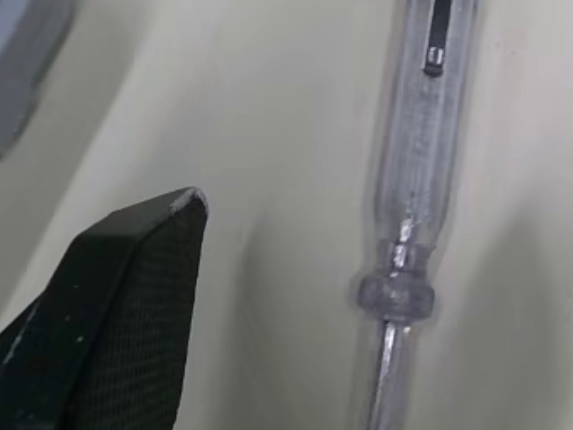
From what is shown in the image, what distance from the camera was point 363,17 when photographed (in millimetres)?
126

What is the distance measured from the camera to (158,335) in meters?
0.081

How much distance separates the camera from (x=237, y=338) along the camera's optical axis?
119 millimetres

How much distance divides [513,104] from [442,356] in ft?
0.161

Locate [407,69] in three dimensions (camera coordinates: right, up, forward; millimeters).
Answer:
(23, 27, 121)

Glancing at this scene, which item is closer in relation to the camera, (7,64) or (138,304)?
(138,304)

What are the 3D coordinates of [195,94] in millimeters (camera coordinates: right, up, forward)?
(-17, 23, 125)

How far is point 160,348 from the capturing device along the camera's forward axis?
3.24 inches

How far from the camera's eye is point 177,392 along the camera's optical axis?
0.092 metres

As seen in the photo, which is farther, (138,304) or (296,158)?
(296,158)

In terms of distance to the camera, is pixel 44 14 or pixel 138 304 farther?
pixel 44 14

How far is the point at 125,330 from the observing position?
7.0 centimetres

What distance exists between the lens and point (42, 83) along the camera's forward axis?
12.5 cm

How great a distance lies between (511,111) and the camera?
0.121m

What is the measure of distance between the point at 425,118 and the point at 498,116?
0.048ft

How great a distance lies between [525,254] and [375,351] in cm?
3.3

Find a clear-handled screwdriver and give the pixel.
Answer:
[420,123]

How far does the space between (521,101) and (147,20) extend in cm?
7.4
